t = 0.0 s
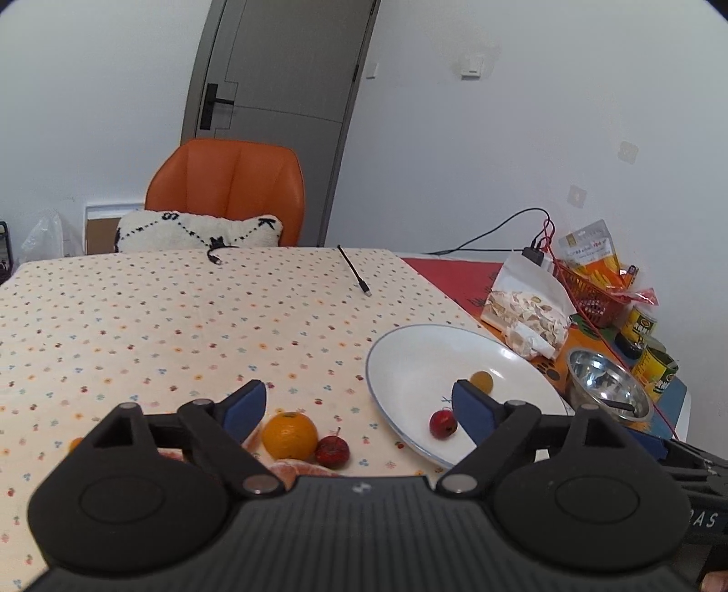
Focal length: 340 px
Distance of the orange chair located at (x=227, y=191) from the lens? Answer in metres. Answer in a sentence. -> Looking through the camera, the orange chair located at (x=227, y=191) is about 0.913 m away.
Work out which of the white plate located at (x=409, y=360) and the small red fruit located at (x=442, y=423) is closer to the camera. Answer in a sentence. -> Between the white plate located at (x=409, y=360) and the small red fruit located at (x=442, y=423), the one more in the foreground is the small red fruit.
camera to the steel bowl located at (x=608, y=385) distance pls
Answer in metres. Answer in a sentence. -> From the viewpoint of this photo, the steel bowl located at (x=608, y=385) is 0.365 m away.
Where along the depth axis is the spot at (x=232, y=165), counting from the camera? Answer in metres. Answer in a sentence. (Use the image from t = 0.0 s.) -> The spot at (x=232, y=165) has a depth from the camera of 0.898 m.
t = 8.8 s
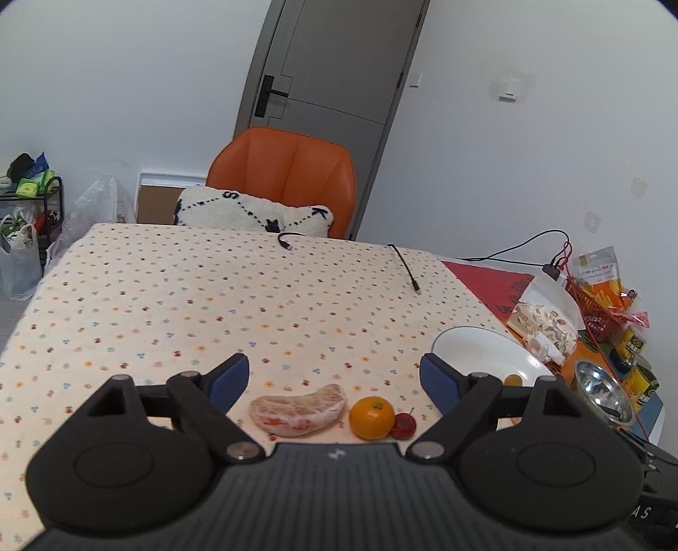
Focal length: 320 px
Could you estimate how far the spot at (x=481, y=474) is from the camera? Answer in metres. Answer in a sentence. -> From the lens, the spot at (x=481, y=474) is about 0.049 m away.
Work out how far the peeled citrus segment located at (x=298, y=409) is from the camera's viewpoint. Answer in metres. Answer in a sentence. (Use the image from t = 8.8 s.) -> The peeled citrus segment located at (x=298, y=409) sits 0.243 m from the camera.
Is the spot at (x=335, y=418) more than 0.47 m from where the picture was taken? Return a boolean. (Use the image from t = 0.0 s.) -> False
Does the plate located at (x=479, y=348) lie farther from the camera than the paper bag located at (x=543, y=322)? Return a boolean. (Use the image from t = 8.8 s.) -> False
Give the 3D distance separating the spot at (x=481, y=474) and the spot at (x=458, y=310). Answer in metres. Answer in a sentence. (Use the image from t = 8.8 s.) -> Measured point to point, the spot at (x=481, y=474) and the spot at (x=458, y=310) are 0.499 m apart.
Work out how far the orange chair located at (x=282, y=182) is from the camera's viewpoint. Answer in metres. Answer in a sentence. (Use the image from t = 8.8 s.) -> The z-distance from the camera to the orange chair located at (x=282, y=182) is 0.991 m.
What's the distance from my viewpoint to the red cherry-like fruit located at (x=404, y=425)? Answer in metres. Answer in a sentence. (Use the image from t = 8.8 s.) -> Along the camera's viewing axis, the red cherry-like fruit located at (x=404, y=425) is 0.256 m out.
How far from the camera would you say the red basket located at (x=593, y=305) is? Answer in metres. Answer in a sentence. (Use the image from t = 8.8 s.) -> The scene depth at the red basket located at (x=593, y=305) is 0.611 m.
